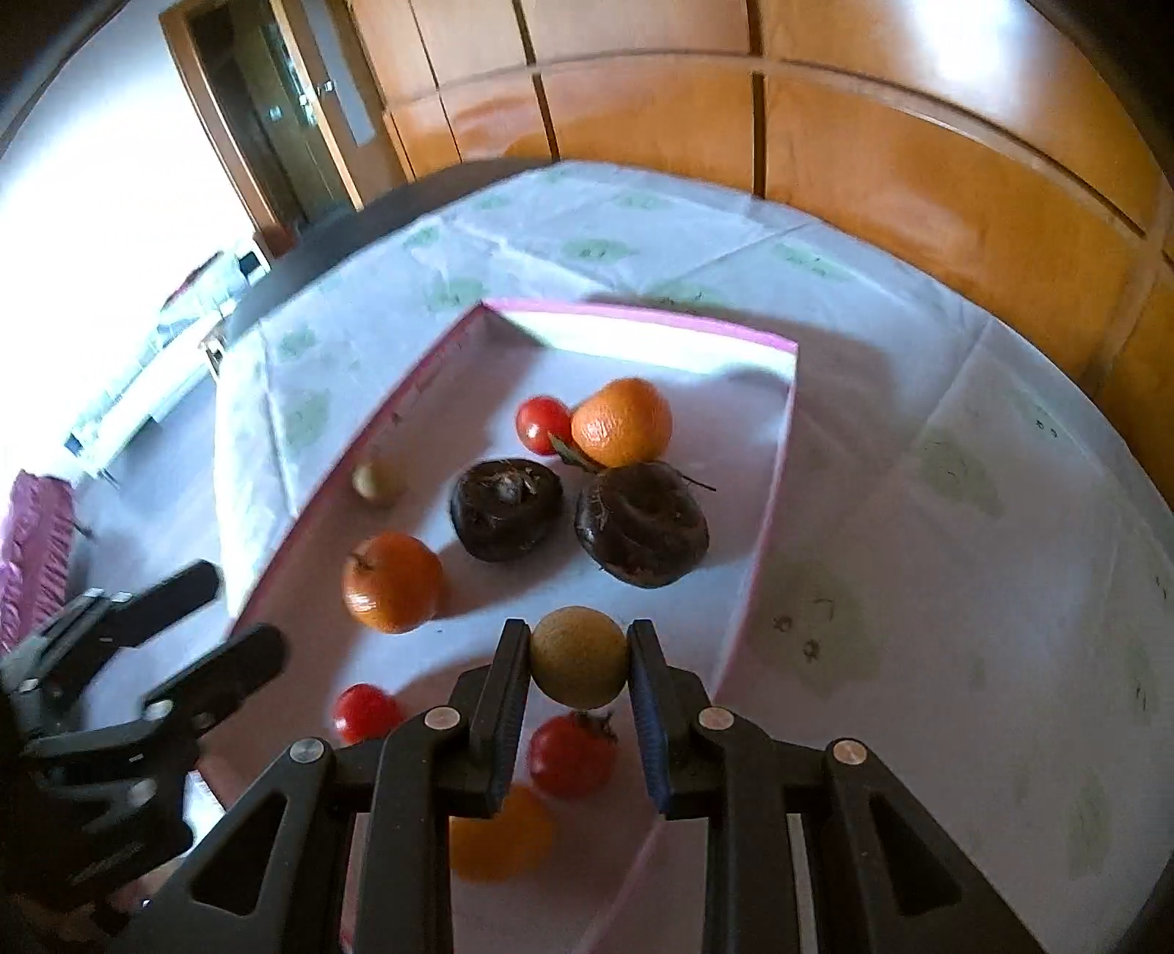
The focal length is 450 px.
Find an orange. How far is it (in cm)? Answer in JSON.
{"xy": [621, 425], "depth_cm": 16.7}
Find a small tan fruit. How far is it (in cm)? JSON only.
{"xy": [577, 643], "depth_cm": 10.5}
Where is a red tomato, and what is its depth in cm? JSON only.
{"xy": [572, 750], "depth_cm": 12.0}
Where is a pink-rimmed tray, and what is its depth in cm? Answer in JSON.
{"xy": [727, 379], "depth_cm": 21.3}
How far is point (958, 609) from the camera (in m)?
0.136
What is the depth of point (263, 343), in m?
0.370
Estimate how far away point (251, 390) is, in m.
0.319
